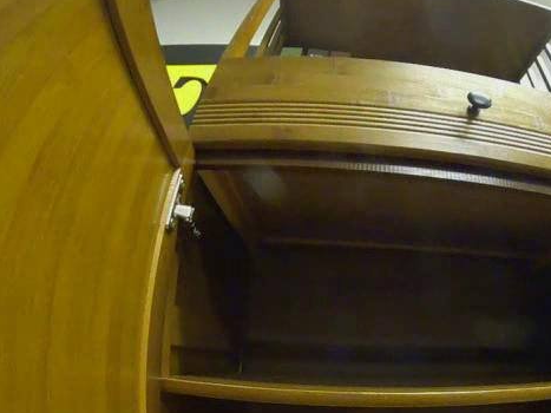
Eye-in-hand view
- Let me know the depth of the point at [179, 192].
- 0.321 meters
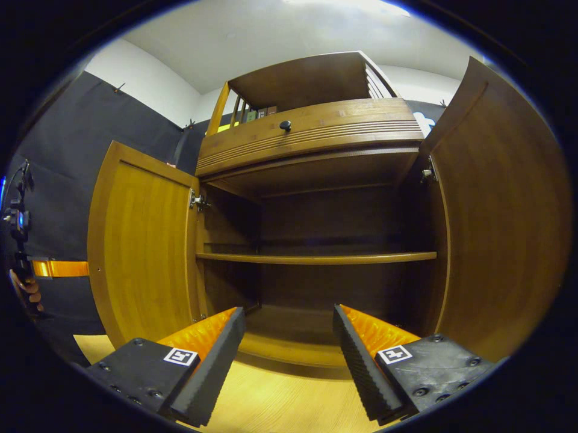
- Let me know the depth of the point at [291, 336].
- 0.469 meters
